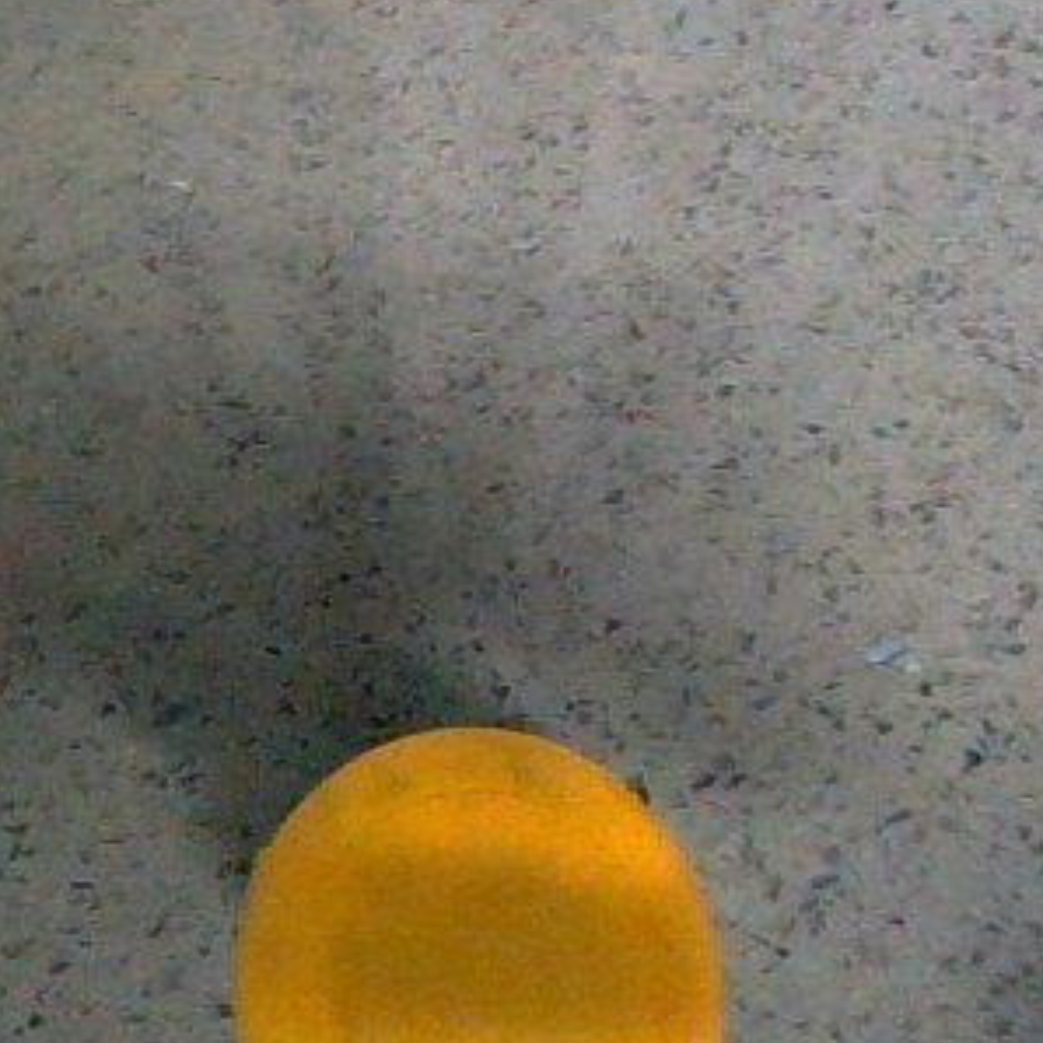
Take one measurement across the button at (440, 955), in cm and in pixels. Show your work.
Actual size: about 3.7 cm
Opposite edges: (236, 955), (719, 955)
Size in pixels = 719 - 236 = 483 px
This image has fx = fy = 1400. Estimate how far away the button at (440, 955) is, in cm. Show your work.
Depth = focal length * actual size / size in pixels = 1400 * 3.7 / 483 = 10.7 cm
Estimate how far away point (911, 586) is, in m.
0.193
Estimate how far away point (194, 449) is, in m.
0.208
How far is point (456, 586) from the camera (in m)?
0.197
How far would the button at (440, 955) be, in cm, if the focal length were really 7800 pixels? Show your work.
Depth = focal length * actual size / size in pixels = 7800 * 3.7 / 483 = 59.8 cm
